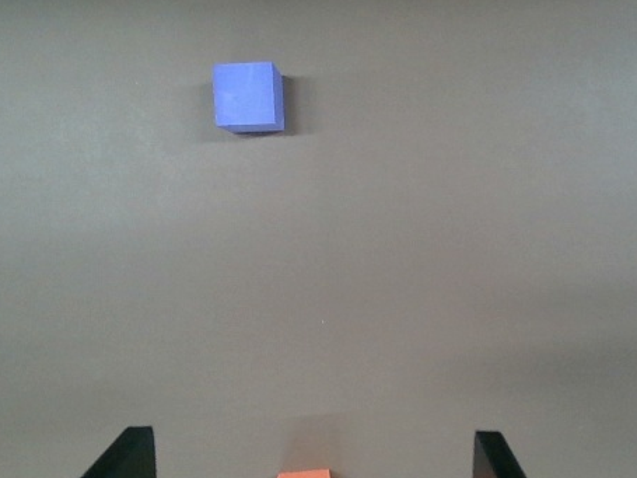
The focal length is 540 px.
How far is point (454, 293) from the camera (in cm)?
60.4
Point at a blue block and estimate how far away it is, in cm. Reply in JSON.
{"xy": [247, 87], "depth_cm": 52.7}
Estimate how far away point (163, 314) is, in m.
0.613
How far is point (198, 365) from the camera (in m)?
0.618
